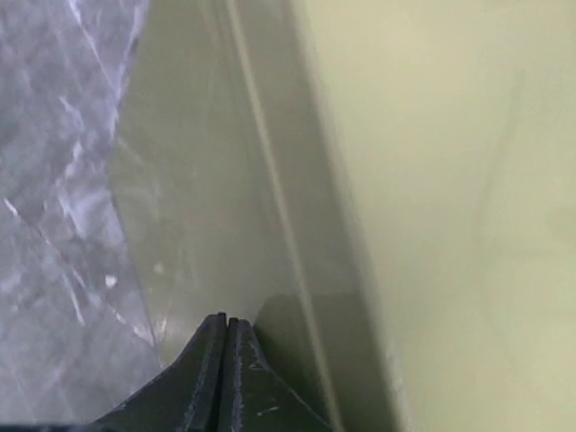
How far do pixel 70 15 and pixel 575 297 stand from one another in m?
0.268

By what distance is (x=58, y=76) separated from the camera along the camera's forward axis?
282 millimetres

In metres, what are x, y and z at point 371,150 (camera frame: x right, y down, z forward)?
(0.015, -0.012, 0.111)

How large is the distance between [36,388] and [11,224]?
74mm

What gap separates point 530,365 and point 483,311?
1.6 centimetres

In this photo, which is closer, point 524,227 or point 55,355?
point 524,227

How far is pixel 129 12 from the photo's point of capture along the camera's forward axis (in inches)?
12.10

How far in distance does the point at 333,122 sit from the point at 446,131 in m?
0.024

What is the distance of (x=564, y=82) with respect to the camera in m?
0.128

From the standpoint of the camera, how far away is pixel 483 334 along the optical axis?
0.113 meters

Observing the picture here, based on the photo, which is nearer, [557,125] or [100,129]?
[557,125]

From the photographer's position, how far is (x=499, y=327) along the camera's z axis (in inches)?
4.49

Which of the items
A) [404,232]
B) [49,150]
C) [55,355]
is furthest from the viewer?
[49,150]

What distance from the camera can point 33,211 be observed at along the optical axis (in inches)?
10.21

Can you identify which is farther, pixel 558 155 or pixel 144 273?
pixel 144 273

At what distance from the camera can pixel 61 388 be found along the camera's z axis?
0.242 m

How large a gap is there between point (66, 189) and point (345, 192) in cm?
19.7

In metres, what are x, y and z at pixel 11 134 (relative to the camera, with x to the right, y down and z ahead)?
(-0.129, -0.038, 0.265)

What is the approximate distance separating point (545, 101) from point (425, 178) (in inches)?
1.35

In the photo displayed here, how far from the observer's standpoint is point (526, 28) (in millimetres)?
127

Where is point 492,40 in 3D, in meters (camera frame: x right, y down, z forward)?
(0.041, -0.035, 0.123)

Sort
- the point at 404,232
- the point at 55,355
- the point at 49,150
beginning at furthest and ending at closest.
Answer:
1. the point at 49,150
2. the point at 55,355
3. the point at 404,232

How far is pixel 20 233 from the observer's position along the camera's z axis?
25.4 cm
